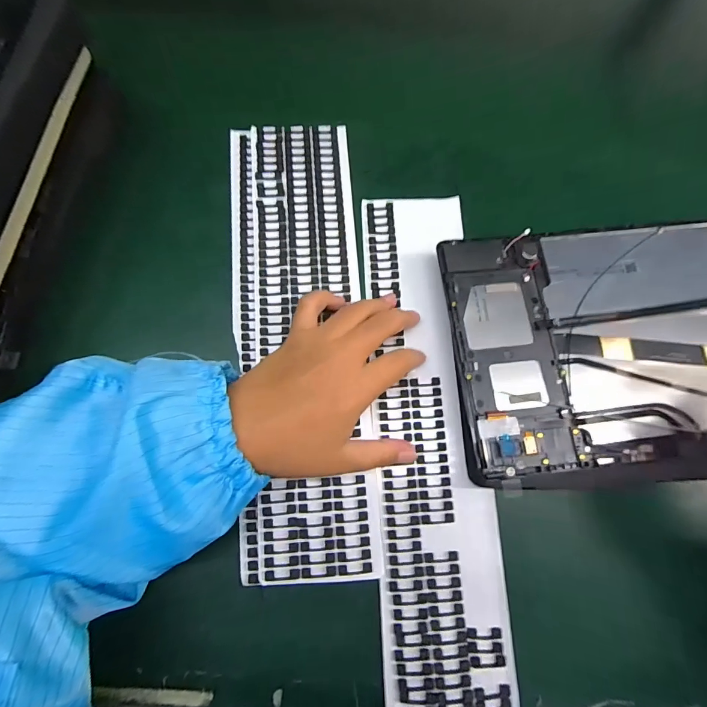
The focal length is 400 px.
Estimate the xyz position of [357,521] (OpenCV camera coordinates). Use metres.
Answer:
(0.002, 0.100, 0.235)

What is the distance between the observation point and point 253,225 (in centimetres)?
28.2

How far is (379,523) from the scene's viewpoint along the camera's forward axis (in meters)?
0.237

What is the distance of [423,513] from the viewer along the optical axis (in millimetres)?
239

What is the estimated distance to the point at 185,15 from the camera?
0.316m

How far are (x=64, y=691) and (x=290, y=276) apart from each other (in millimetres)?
231

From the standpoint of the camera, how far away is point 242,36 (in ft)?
1.158

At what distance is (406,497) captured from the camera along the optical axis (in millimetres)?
242

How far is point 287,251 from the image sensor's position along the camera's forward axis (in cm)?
27.6

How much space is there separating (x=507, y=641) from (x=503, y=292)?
0.202 meters

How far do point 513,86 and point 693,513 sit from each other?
0.538m

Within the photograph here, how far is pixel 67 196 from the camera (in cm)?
26.5

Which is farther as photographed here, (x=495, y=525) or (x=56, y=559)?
(x=495, y=525)

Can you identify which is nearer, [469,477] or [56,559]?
[56,559]

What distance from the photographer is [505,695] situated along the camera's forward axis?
0.217 m

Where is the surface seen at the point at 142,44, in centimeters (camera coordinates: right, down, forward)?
(-15.6, -22.8, 29.1)

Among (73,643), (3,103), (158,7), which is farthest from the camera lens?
(158,7)

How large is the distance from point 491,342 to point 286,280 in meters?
0.139

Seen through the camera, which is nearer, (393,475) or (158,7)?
(393,475)

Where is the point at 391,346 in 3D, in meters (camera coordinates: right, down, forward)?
(0.025, -0.005, 0.266)

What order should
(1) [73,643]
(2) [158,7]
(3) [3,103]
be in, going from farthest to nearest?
(2) [158,7]
(3) [3,103]
(1) [73,643]

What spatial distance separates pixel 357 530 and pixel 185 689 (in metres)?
0.123
